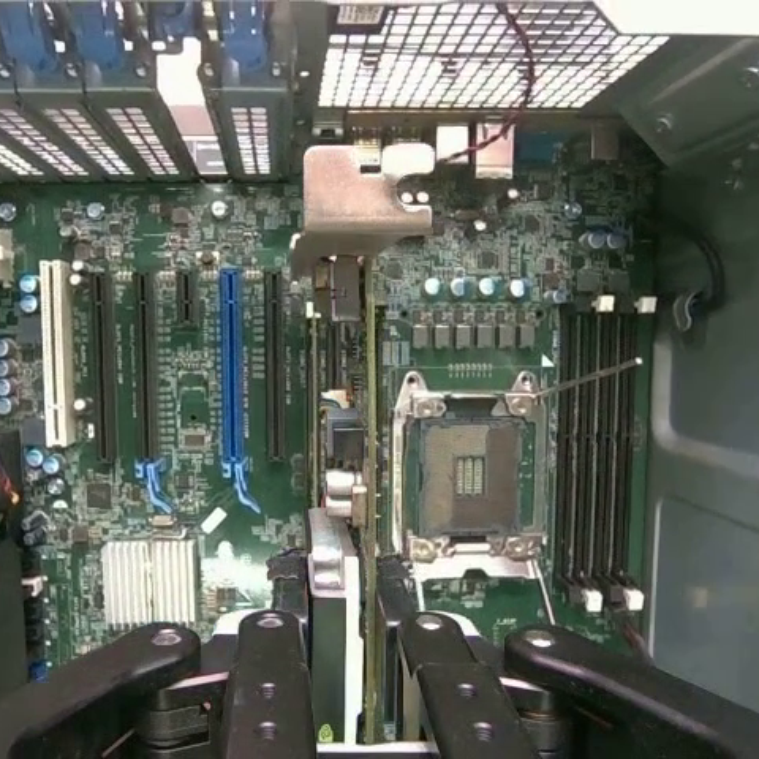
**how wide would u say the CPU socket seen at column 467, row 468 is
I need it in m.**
My estimate is 0.077m.

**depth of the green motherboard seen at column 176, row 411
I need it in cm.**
Roughly 30.2cm.

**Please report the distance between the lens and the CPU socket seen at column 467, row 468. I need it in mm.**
Depth: 307mm.

